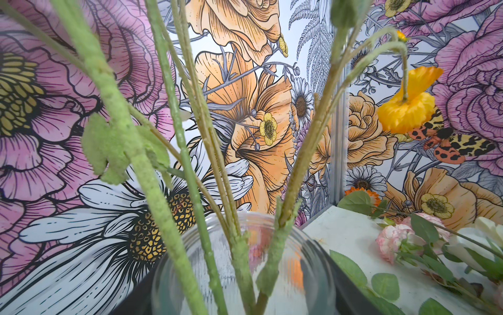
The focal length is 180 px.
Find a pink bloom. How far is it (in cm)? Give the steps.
Location: (393, 234)
Endpoints: (379, 253), (411, 228)
Apparent size = sqrt((411 - 379)^2 + (253 - 228)^2) = 41 px
Actual size ≈ 7.3 cm
Distance from the camera = focal length * actual size / apparent size = 180 * 7.3 / 41 = 32.0 cm
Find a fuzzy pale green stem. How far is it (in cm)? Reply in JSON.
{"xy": [186, 274], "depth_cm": 6.7}
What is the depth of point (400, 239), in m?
0.327
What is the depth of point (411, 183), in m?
0.495
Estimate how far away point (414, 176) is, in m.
0.489
